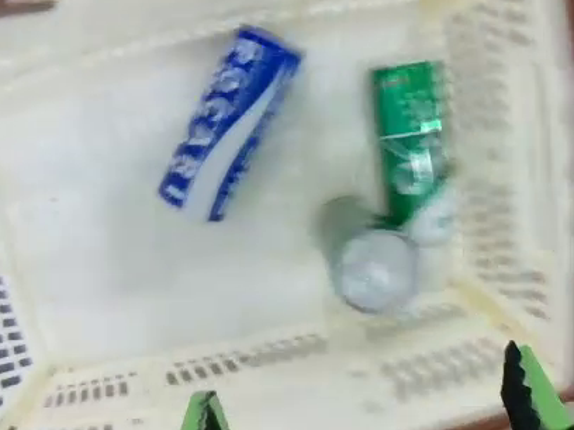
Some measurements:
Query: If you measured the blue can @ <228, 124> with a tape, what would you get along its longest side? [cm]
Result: 13.0
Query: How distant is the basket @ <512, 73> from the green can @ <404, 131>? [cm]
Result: 10.1
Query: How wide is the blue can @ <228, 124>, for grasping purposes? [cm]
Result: 4.8
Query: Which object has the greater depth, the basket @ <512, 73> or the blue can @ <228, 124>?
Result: blue can
